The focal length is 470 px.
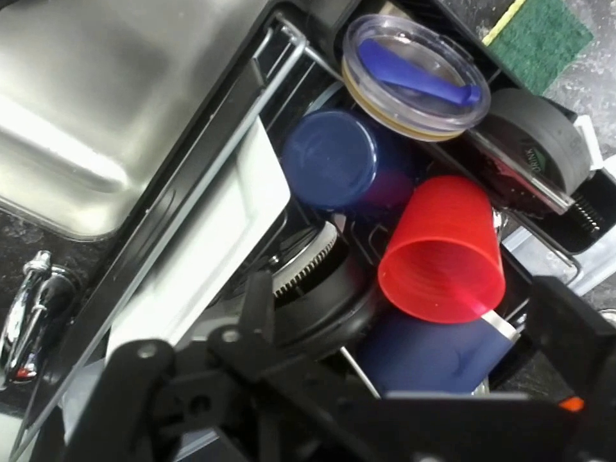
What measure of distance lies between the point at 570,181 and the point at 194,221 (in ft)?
0.766

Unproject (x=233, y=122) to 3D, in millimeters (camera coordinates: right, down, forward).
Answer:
(-45, -66, 290)

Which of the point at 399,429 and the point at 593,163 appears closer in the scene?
the point at 399,429

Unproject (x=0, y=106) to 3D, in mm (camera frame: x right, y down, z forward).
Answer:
(-333, -135, 519)

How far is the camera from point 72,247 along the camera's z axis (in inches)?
18.76

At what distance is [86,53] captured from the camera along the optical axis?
50.9cm

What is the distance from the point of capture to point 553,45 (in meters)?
0.425

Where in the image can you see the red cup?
(443, 250)

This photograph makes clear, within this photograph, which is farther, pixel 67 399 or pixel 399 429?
pixel 67 399

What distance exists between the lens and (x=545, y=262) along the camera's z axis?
1.278 feet

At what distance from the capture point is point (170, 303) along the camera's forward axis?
29.1 centimetres

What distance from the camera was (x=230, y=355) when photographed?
0.352 ft

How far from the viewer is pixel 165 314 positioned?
28.7 centimetres

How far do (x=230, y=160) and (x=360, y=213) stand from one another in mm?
95

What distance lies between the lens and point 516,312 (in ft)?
1.344

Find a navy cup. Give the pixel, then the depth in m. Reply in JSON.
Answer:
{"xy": [326, 160], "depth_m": 0.272}

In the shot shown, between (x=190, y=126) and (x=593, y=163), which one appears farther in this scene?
(x=190, y=126)

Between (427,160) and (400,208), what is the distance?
40mm

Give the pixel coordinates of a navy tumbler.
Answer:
[426, 352]

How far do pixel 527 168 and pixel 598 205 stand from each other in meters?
0.136
